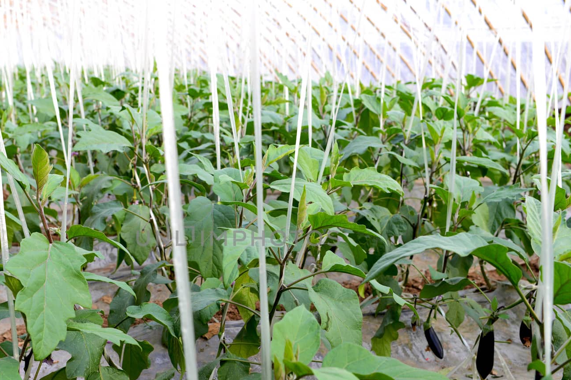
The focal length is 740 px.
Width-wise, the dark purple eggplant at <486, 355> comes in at 0.04 m.
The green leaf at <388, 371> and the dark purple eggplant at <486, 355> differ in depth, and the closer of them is the green leaf.
